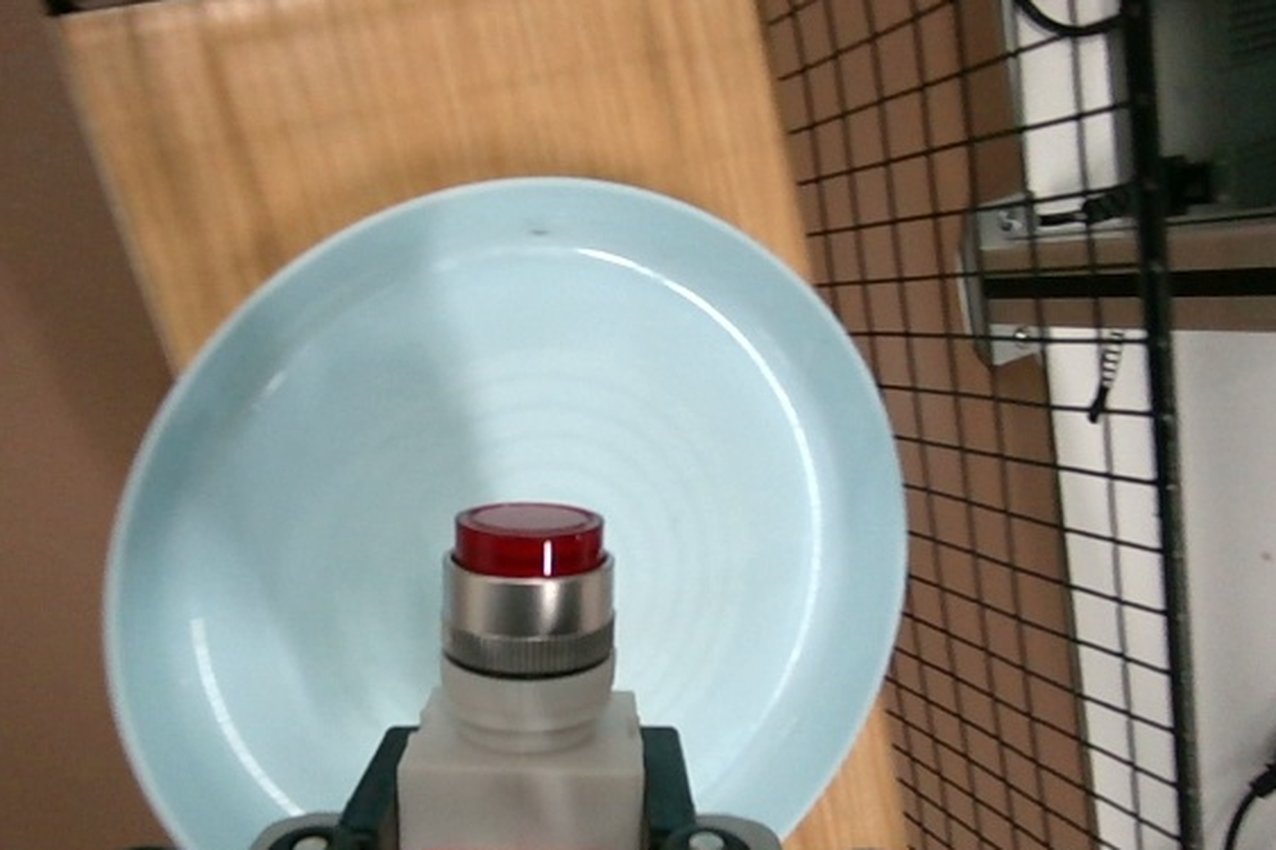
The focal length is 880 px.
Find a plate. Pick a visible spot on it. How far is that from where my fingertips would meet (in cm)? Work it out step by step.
Where the fingertips would meet: at (529, 808), depth ≈ 16.4 cm
Plate: at (585, 343), depth ≈ 20.3 cm
Ahead = object depth − fingertip depth = 20.3 − 16.4 = 3.9 cm
Right of the fingertips ≈ 1.1 cm
Down from the fingertips ≈ -9.3 cm
Straight-line distance = √(ahead² + right² + down²) = √(3.9² + 1.1² + (-9.3)²) = 10.1 cm
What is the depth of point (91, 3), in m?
0.176
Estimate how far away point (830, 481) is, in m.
0.228
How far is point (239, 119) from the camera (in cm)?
17.5
